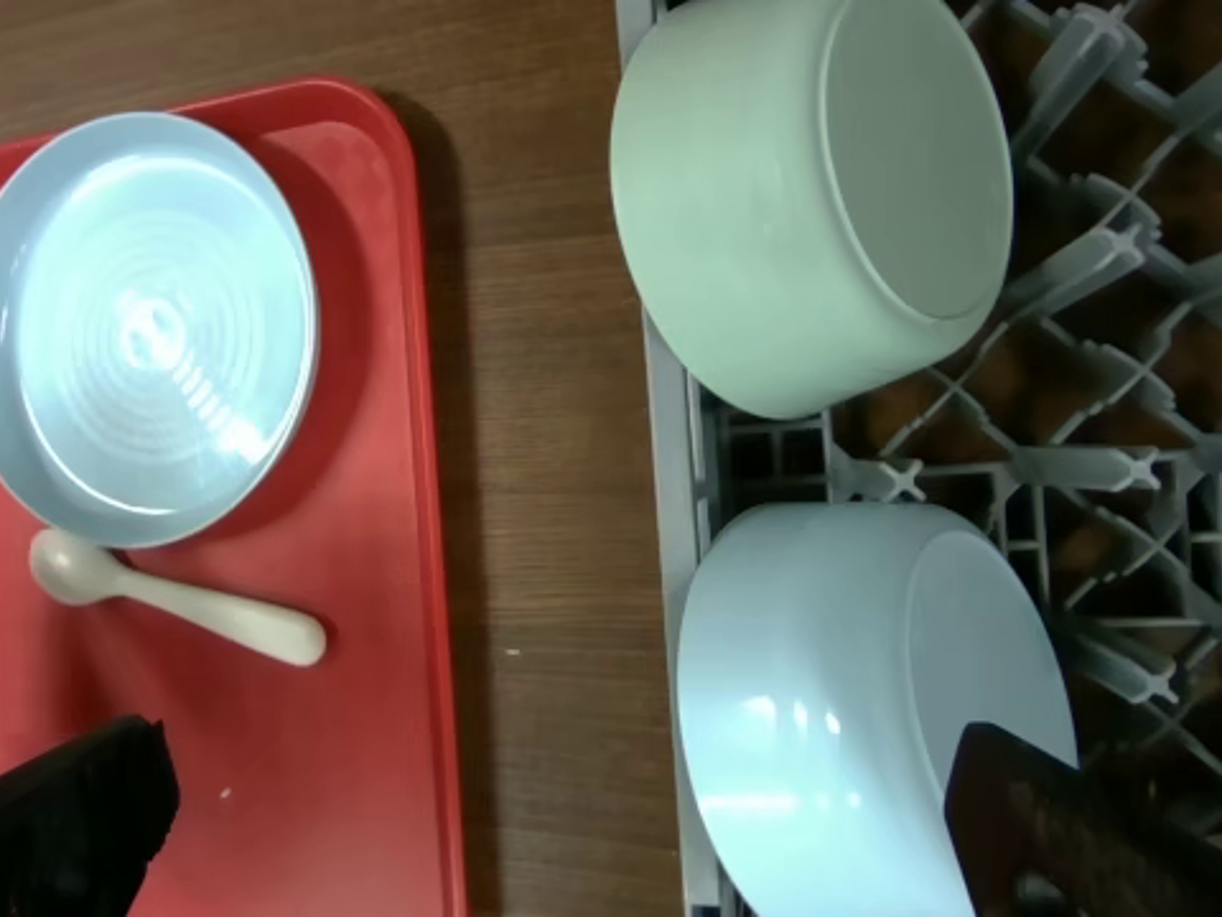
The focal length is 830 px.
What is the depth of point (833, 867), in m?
0.171
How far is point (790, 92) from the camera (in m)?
0.172
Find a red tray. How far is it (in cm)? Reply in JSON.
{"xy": [314, 750], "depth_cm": 34.8}
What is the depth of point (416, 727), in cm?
33.6
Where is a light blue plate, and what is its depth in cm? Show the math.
Pixel: (138, 291)
Edge pixels: (137, 115), (137, 546)
Size in the image = 546 - 115 = 431 px
Real size ~ 18.4 cm
Distance from the camera = focal length * real size / size in the image = 830 * 18.4 / 431 = 35.4 cm
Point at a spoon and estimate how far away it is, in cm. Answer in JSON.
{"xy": [82, 574], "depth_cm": 36.7}
